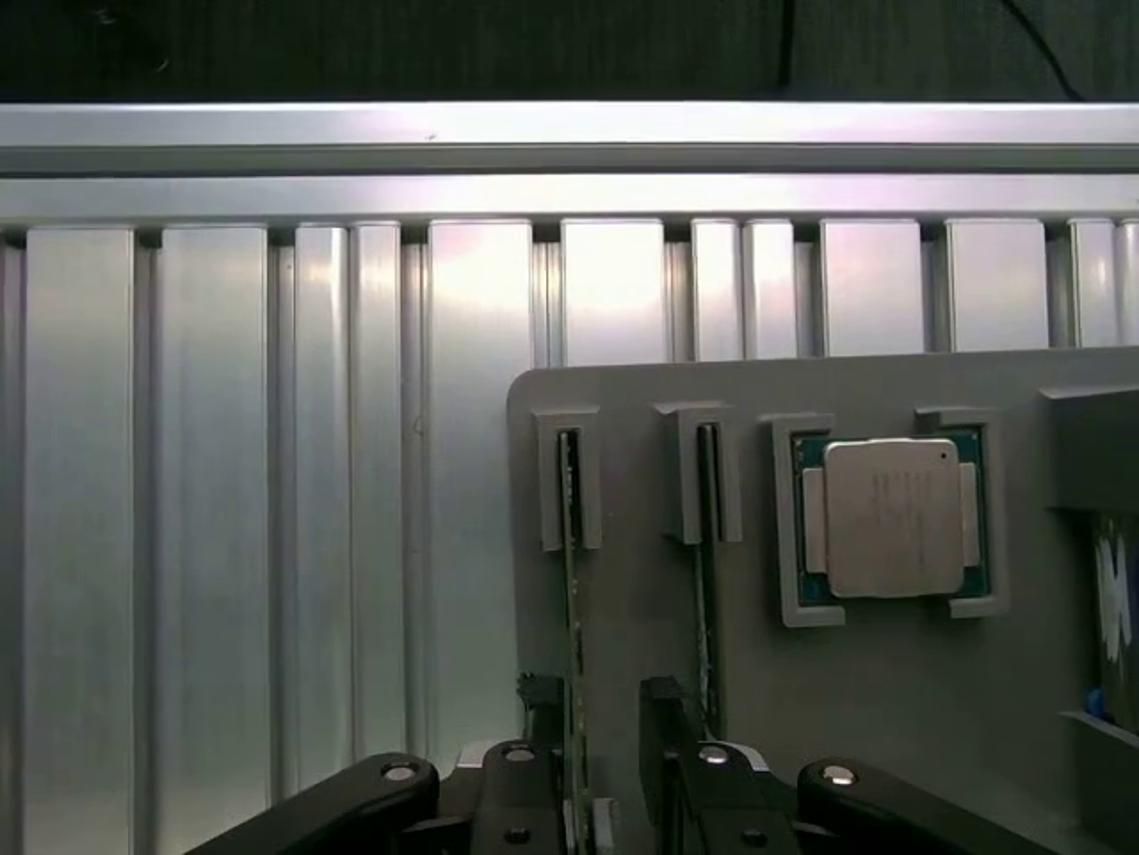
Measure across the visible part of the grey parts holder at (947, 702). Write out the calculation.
Physical span ≈ 17.1 cm
Edges: (516, 600), (1093, 600)
Span in the image = 1093 − 516 = 577 px
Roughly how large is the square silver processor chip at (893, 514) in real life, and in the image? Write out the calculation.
Physical span ≈ 4.3 cm
Edges: (892, 439), (895, 597)
Span in the image = √((895 − 892)² + (597 − 439)²) = 158 px
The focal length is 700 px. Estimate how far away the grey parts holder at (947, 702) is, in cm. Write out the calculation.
Distance = focal length × physical span / span in the image = 700 × 17.1 / 577 = 20.7 cm
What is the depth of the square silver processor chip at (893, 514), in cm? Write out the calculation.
Distance = focal length × physical span / span in the image = 700 × 4.3 / 158 = 19.1 cm
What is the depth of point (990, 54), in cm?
111.2
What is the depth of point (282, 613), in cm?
20.7
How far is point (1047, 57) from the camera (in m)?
1.117
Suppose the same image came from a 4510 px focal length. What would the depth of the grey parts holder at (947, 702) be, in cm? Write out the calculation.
Distance = focal length × physical span / span in the image = 4510 × 17.1 / 577 = 133.7 cm
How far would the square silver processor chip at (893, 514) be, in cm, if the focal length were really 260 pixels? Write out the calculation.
Distance = focal length × physical span / span in the image = 260 × 4.3 / 158 = 7.1 cm
